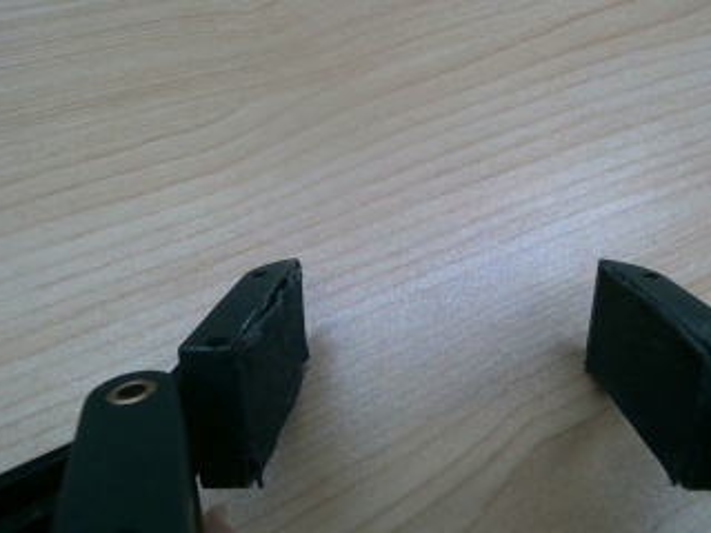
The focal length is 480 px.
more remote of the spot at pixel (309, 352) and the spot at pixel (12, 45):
The spot at pixel (12, 45)
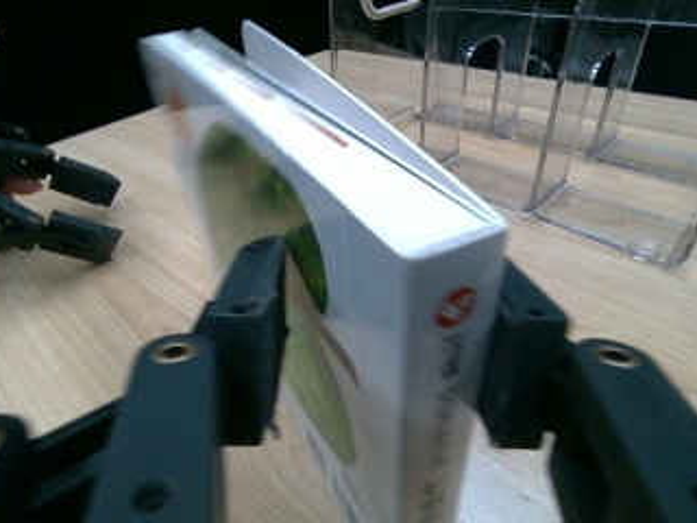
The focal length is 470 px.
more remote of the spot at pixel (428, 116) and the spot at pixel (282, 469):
The spot at pixel (428, 116)
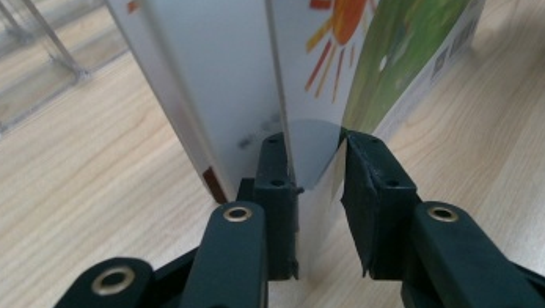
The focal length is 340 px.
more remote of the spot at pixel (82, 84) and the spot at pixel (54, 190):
The spot at pixel (82, 84)
